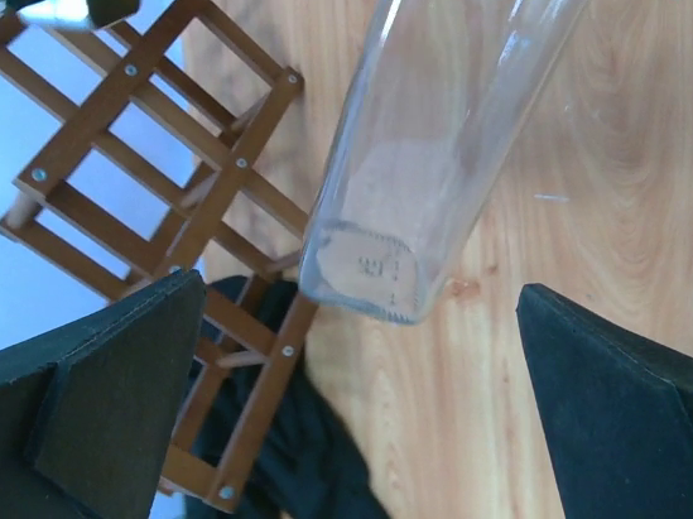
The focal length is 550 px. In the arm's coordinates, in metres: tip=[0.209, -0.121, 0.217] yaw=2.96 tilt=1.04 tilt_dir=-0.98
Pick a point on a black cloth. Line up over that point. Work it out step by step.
Black cloth: at (311, 469)
Where the gripper would land: (673, 210)
Error right in the picture ~ -0.253 m
Error up in the picture ~ -0.272 m
Picture right, in the arm's axes = (cos(yaw), sin(yaw)) = (cos(2.96), sin(2.96)) = (-0.984, 0.181)
Picture up, in the arm's axes = (-sin(yaw), cos(yaw)) = (-0.181, -0.984)
Move = error right * picture right + error up * picture up = -0.253 * (-0.984, 0.181) + (-0.272) * (-0.181, -0.984) = (0.298, 0.222) m
New position = tip + move = (0.209, -0.121) + (0.298, 0.222) = (0.507, 0.101) m
Distance to move = sqrt(0.298**2 + 0.222**2) = 0.372 m
Already lined up (within 0.02 m)? 0.372 >= 0.02, so no
